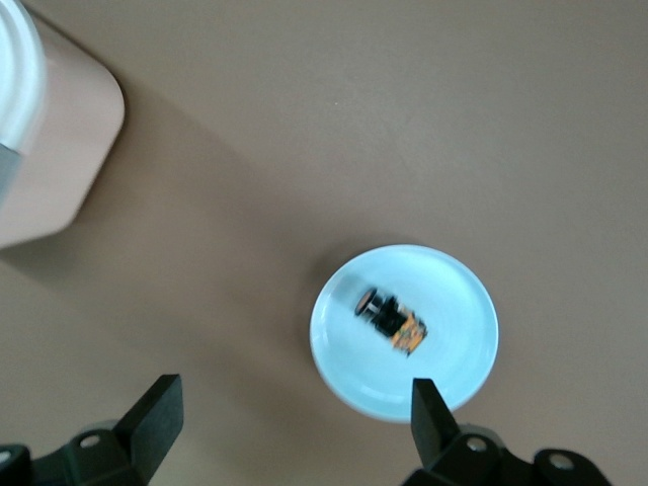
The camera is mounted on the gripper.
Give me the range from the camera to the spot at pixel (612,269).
I'd estimate 37.5 centimeters.
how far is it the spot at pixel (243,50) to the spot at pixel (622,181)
Just about 38.0 centimeters.
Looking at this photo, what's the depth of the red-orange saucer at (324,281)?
The camera can't see the red-orange saucer from here.
